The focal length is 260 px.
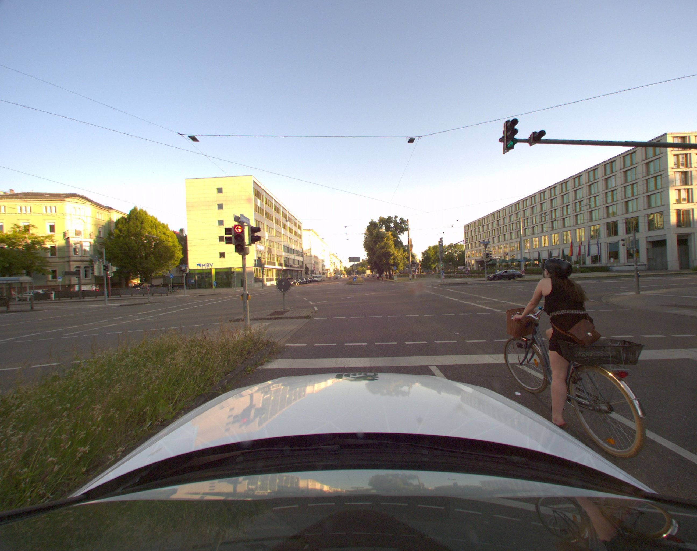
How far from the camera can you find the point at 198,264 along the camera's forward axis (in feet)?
176

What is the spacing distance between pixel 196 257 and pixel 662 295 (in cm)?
6270

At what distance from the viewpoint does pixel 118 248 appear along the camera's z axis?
44831 millimetres

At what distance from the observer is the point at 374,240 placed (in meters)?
70.5

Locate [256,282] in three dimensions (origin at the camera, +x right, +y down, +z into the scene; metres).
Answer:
(-20.67, 1.72, 55.68)

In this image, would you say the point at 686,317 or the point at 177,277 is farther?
the point at 177,277

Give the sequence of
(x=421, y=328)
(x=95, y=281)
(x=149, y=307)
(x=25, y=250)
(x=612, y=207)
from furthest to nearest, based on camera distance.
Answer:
(x=612, y=207) > (x=95, y=281) > (x=25, y=250) > (x=149, y=307) > (x=421, y=328)

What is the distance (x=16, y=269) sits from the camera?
3733 centimetres

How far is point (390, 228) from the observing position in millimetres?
67528

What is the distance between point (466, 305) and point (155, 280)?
243 feet

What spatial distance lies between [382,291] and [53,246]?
57241mm

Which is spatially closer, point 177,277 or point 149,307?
point 149,307

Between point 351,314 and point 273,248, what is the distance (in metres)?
59.9

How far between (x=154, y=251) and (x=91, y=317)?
128 feet

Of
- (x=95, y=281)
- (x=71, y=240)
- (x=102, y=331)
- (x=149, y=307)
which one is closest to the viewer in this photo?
(x=102, y=331)

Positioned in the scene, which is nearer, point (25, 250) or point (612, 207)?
point (25, 250)

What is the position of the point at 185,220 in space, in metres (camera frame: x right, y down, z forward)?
(-34.46, -10.77, 53.49)

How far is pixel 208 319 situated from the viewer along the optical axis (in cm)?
1123

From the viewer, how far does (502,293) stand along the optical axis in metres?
16.9

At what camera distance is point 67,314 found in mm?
16232

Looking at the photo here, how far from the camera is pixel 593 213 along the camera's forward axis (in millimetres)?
58588

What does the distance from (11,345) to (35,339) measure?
2.38ft

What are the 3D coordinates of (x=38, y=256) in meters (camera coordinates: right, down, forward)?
(-52.07, -2.90, 43.17)
